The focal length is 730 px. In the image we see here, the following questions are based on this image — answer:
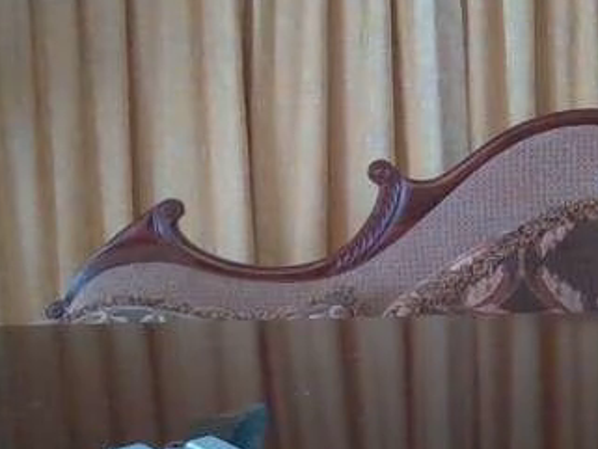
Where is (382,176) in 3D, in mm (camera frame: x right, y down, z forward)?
(215, -122, 1843)

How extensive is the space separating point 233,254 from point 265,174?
285mm

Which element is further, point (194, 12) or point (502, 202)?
point (194, 12)

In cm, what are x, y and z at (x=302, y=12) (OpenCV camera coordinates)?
(1.8, -68.4, 239.6)

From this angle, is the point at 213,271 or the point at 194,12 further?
the point at 194,12

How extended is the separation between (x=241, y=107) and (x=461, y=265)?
1087 millimetres

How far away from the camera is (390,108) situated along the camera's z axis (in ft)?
7.635

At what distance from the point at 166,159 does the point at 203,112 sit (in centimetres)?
20.1

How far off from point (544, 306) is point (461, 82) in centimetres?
103.3

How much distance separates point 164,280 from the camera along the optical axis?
6.242 feet

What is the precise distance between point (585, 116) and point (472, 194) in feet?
1.129

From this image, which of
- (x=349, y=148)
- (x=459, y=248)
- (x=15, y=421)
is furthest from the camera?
(x=349, y=148)

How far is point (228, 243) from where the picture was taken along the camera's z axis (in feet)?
8.046

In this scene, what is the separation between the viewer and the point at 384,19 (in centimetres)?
231.7

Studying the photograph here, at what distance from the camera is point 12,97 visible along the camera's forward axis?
2.593 m

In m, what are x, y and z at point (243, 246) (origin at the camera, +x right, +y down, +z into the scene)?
(-0.174, 0.074, 2.424)

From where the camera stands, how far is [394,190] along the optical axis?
185.6cm

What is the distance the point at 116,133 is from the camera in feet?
8.294

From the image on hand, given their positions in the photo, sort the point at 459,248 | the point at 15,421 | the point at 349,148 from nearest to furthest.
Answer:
the point at 15,421, the point at 459,248, the point at 349,148

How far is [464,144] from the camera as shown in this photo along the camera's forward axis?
230.0 centimetres

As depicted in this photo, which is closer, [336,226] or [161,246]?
[161,246]

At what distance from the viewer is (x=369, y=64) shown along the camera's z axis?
7.688ft

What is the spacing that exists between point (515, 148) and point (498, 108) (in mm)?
579
